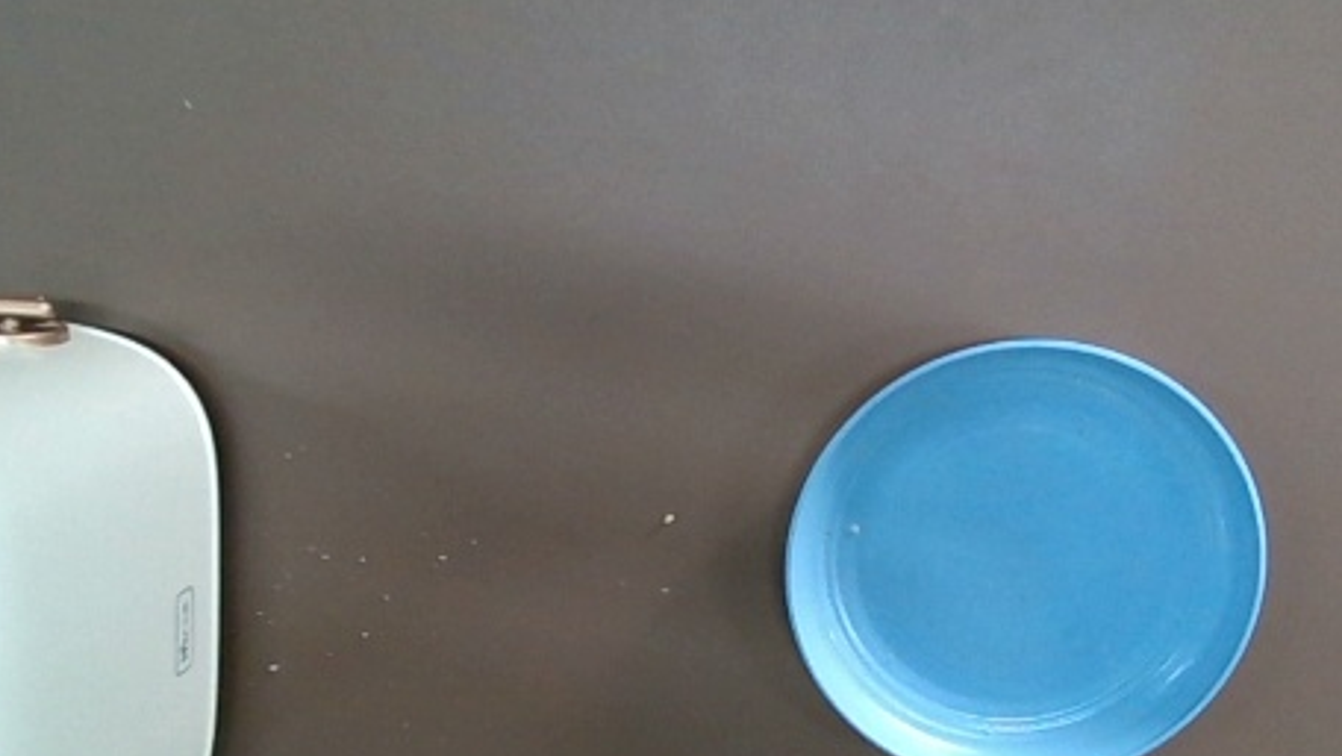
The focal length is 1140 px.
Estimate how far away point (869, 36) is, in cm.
44.3
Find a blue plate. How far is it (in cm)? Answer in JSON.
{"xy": [1025, 539], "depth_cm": 49.0}
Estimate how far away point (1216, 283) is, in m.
0.463
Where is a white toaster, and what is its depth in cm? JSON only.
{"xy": [7, 463], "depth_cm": 36.6}
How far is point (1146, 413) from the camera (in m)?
0.464
